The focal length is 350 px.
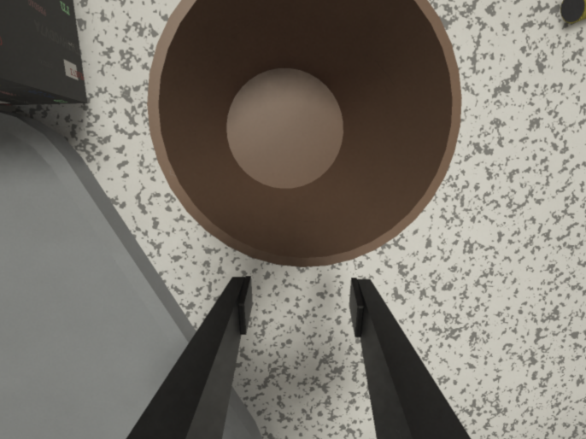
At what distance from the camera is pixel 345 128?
17.6cm

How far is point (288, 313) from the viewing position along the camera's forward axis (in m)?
0.199

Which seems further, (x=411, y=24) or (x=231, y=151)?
(x=231, y=151)

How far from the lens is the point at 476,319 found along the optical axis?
214 millimetres

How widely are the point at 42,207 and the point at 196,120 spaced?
0.329 feet

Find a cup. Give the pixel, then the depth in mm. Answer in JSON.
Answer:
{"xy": [304, 115], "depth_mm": 175}

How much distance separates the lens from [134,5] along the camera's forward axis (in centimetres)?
16.1

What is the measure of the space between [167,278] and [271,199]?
0.243ft

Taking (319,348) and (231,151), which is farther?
(319,348)

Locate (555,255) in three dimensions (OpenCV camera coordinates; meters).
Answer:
(0.155, 0.022, 0.212)

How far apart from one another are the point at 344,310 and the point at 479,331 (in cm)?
8.6

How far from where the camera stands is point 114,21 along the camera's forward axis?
161 millimetres

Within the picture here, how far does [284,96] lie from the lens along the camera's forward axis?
172 mm

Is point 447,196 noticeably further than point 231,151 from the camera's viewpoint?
Yes

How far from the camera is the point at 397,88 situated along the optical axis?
129 millimetres

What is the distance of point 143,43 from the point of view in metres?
0.164

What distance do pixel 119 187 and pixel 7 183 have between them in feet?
0.163

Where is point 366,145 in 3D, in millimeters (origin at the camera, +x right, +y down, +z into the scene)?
(32, -32, 155)
